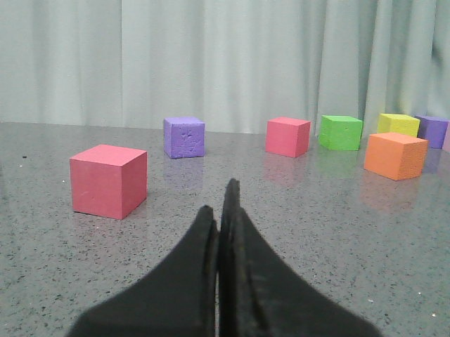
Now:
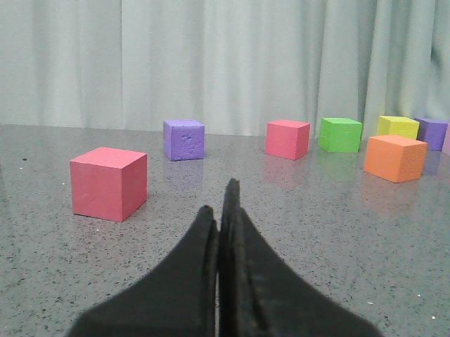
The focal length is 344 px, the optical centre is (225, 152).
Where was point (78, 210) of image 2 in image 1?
[78, 208]
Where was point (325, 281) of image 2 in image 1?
[326, 278]
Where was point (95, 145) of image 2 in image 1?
[95, 143]
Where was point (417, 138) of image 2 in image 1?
[417, 136]
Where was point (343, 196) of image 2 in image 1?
[343, 194]
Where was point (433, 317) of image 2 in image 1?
[433, 315]
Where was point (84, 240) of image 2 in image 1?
[84, 238]
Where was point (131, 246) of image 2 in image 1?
[131, 244]
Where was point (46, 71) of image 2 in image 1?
[45, 68]
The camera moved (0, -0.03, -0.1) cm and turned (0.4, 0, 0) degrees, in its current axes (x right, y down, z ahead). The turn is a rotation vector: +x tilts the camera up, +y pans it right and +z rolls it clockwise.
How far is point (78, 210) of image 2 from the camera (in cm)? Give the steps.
In image 1: (78, 208)
Lens distortion: small
Without the rotation = (78, 208) rotated by (-0.4, 0, 0) degrees = (78, 210)
Disparity in x = 78 − 78 = 0 px, too small to triangulate
Estimated depth ≈ 37.4 cm
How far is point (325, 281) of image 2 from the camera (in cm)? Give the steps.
In image 1: (326, 278)
Lens distortion: small
Without the rotation = (326, 278) rotated by (-0.4, 0, 0) degrees = (326, 281)
Disparity in x = 326 − 325 = 1 px, too small to triangulate
Estimated depth ≈ 28.7 cm
